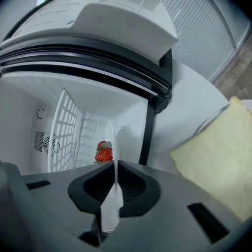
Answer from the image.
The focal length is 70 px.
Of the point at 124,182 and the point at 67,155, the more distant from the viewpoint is the point at 67,155.
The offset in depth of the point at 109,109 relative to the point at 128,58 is 14.0 centimetres.
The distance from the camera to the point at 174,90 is 14.5 centimetres.
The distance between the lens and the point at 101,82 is 11.7 centimetres.
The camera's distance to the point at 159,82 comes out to 11.1 centimetres.
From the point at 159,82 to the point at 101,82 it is 10.1 centimetres.
